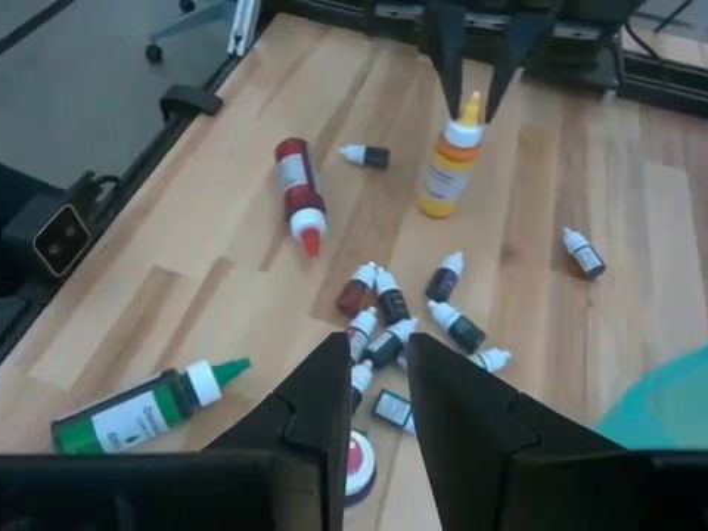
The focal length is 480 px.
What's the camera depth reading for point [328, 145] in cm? 47.6
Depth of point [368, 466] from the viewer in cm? 21.7
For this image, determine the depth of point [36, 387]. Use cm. 31.0
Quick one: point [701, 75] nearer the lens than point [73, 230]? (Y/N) N
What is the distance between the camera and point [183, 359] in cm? 33.3
